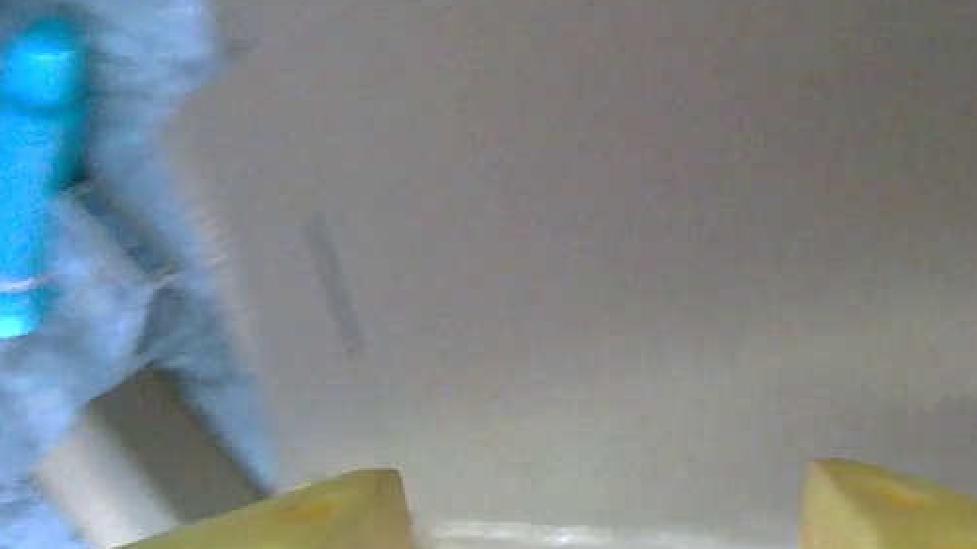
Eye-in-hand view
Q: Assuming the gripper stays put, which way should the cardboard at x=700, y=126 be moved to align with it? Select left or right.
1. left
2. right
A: 1
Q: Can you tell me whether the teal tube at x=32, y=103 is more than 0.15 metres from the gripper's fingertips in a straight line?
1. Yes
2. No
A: 1
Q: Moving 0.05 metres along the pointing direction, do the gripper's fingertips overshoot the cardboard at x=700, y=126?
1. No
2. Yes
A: 1
